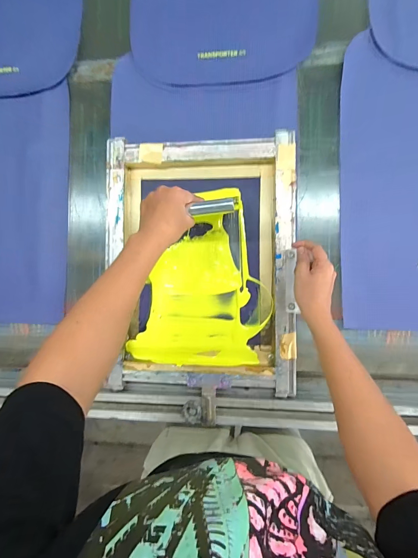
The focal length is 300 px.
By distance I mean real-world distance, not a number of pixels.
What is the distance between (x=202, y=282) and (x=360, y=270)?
0.348m

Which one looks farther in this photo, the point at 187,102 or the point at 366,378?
the point at 187,102

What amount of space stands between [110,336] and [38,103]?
594 mm

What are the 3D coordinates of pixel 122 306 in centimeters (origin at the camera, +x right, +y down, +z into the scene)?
(-11.0, 3.5, 37.8)

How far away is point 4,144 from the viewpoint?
2.169 feet

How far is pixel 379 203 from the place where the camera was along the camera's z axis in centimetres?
66.8

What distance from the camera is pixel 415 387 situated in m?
0.566

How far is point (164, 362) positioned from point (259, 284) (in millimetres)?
251

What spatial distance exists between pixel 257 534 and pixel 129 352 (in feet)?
1.367

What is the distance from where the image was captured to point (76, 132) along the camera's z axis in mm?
640

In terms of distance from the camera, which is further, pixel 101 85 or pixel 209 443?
pixel 101 85

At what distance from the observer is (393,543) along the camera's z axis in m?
0.300

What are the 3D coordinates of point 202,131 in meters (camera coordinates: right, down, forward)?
(-0.015, -0.338, 0.682)

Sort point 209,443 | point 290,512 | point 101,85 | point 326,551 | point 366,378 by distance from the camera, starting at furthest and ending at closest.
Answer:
point 101,85 > point 209,443 > point 366,378 > point 290,512 > point 326,551

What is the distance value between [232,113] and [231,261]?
0.333m

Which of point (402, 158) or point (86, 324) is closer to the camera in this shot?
point (86, 324)

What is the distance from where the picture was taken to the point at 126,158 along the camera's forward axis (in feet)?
1.971

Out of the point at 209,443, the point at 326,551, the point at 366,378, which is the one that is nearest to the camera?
the point at 326,551

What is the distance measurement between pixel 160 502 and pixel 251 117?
2.226ft

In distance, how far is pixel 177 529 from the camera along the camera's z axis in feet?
0.803

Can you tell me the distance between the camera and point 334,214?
589 mm

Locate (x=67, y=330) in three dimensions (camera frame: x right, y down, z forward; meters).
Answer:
(-0.159, 0.057, 0.332)

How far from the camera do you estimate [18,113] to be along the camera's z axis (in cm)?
64.7
